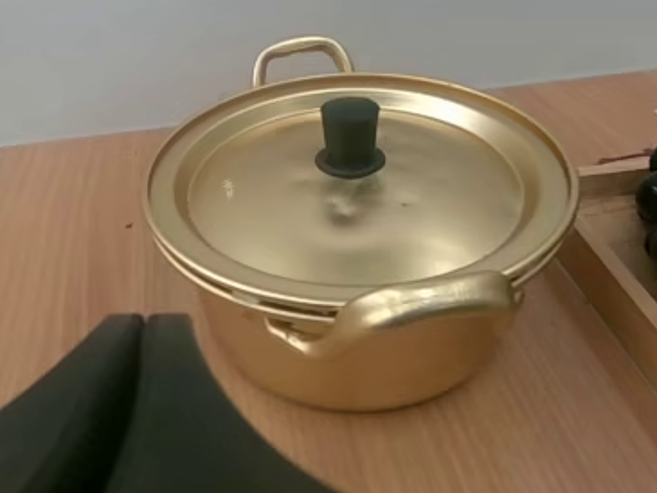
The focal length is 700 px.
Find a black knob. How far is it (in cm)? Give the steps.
Location: (348, 135)
Opposite edges: (350, 98), (350, 179)
Size in the image = 179 − 98 = 81 px
True size ≈ 3.2 cm
Depth = focal length × true size / size in the image = 700 × 3.2 / 81 = 27.7 cm
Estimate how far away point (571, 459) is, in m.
0.247
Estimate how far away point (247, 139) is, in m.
0.333
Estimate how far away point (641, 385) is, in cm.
27.1
